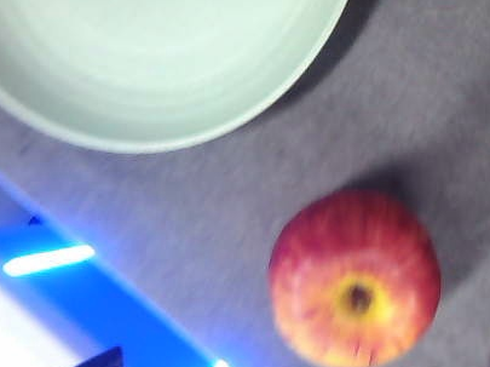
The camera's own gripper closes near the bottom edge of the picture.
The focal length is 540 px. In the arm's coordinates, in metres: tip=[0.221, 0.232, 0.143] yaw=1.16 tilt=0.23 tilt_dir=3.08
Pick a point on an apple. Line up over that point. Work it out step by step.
Apple: pixel (356, 277)
Where the gripper would land: (325, 294)
Offset right in the picture ≈ 0.012 m
Offset up in the picture ≈ 0.006 m
Picture right, in the arm's axes = (cos(yaw), sin(yaw)) = (cos(1.16), sin(1.16)) = (0.399, 0.917)
Picture up, in the arm's axes = (-sin(yaw), cos(yaw)) = (-0.917, 0.399)
Move = offset right · picture right + offset up · picture up = 0.012 · (0.399, 0.917) + 0.006 · (-0.917, 0.399) = (-0.001, 0.013) m
Goal = tip + move = (0.221, 0.232) + (-0.001, 0.013) = (0.220, 0.245) m
Distance to move = √((-0.001)² + 0.013²) = 0.013 m
Already lined up (within 0.02 m)? 0.013 < 0.02, so yes
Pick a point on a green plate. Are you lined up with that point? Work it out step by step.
Green plate: pixel (145, 53)
Where the gripper would land: (325, 294)
Offset right in the picture ≈ -0.088 m
Offset up in the picture ≈ 0.098 m
Picture right, in the arm's axes = (cos(yaw), sin(yaw)) = (cos(1.16), sin(1.16)) = (0.399, 0.917)
Picture up, in the arm's axes = (-sin(yaw), cos(yaw)) = (-0.917, 0.399)
Move = offset right · picture right + offset up · picture up = -0.088 · (0.399, 0.917) + 0.098 · (-0.917, 0.399) = (-0.125, -0.042) m
Goal = tip + move = (0.221, 0.232) + (-0.125, -0.042) = (0.096, 0.190) m
Distance to move = √((-0.125)² + (-0.042)²) = 0.132 m
Lined up (within 0.02 m)? 0.132 ≥ 0.02, so no
